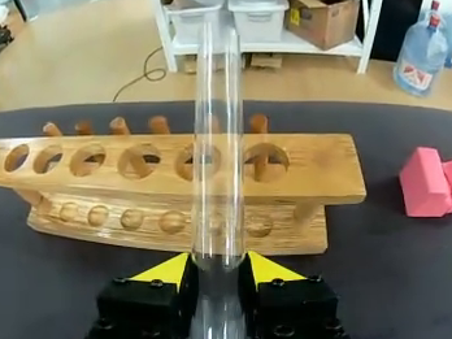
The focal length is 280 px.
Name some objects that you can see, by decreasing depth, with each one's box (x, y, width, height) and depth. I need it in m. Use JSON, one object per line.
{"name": "cardboard box", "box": [182, 56, 15, 18], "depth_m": 1.573}
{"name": "cardboard box", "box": [251, 53, 32, 16], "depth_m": 1.499}
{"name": "blue water jug", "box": [394, 16, 54, 80], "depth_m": 1.139}
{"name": "pink foam block", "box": [399, 147, 53, 70], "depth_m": 0.162}

